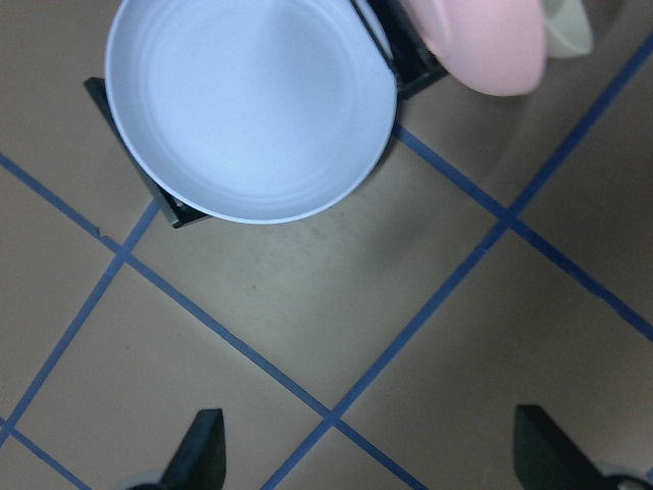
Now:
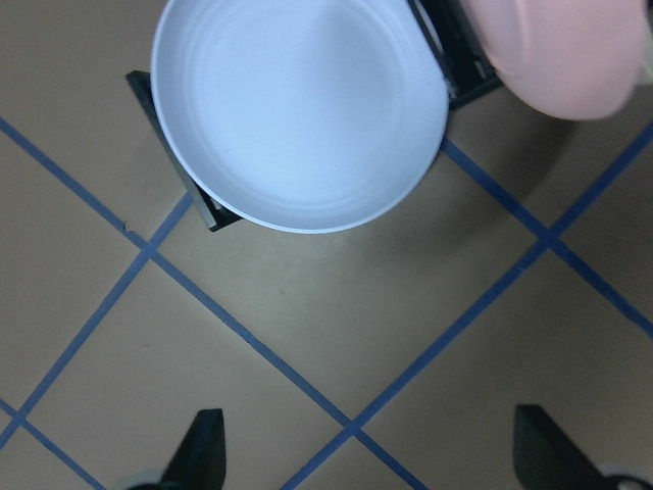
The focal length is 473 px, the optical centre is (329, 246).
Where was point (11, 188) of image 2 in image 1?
out of view
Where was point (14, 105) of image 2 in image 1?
out of view
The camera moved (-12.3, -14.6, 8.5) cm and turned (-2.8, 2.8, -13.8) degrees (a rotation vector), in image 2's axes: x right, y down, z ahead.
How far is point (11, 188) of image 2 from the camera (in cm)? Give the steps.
Match in image 1: out of view, so can't triangulate
Depth by eye ~ 38.2 cm
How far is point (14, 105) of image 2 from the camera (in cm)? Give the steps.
Match in image 1: out of view, so can't triangulate
Depth by eye ~ 36.6 cm
